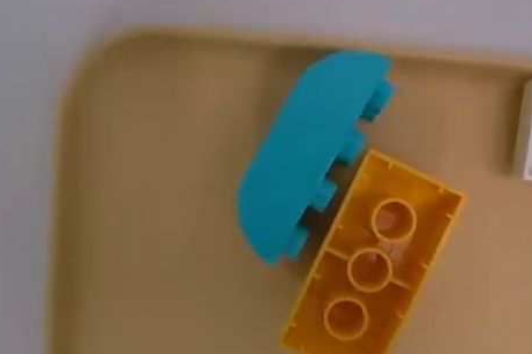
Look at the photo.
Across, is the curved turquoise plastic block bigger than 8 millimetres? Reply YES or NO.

YES

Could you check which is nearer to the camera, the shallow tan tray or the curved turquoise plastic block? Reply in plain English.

Looks like the curved turquoise plastic block.

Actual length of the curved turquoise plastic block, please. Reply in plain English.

I'd put the curved turquoise plastic block at 62 millimetres.

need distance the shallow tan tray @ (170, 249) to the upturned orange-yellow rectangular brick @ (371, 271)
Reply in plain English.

Best guess: 71 millimetres.

